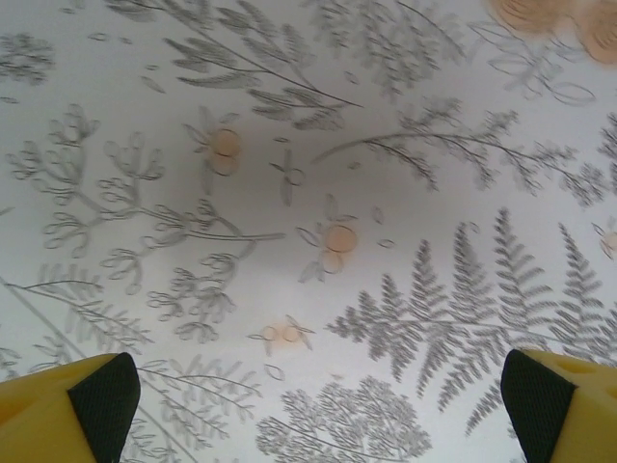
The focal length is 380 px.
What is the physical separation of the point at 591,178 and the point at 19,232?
23.3 cm

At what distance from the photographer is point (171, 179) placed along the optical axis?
14.2 cm

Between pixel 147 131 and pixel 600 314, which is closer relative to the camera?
pixel 147 131

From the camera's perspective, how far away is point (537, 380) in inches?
3.14

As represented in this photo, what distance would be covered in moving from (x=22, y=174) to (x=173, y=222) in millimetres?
55

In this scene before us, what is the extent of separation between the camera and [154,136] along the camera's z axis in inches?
5.49

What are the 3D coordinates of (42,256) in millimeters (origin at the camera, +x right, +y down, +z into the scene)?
(-100, 9, 139)

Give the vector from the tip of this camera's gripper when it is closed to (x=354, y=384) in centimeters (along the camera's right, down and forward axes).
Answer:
(1.6, 3.0, 6.5)

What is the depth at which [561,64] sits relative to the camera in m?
0.16

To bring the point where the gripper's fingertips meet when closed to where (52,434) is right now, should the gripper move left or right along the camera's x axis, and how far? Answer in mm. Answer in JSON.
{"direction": "left", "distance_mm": 48}

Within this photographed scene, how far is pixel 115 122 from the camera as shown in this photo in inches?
5.40

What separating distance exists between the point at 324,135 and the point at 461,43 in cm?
6.7

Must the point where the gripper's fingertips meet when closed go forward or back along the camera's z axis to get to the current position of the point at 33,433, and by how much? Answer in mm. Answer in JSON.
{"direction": "back", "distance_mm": 32}

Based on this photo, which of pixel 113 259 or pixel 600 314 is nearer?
pixel 113 259

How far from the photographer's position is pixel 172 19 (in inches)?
5.35

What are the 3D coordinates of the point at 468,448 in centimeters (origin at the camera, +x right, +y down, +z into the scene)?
(7.1, 9.8, 16.9)

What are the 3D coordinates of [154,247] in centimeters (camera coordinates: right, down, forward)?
(-6.0, 0.6, 14.3)

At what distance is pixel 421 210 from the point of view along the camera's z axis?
0.509 ft

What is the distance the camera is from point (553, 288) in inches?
6.56

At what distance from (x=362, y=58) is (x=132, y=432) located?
6.87 inches

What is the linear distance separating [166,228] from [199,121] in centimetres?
4.2

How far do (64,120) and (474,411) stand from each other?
0.21 metres

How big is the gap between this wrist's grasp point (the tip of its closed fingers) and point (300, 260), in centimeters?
6.2

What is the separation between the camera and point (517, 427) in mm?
88
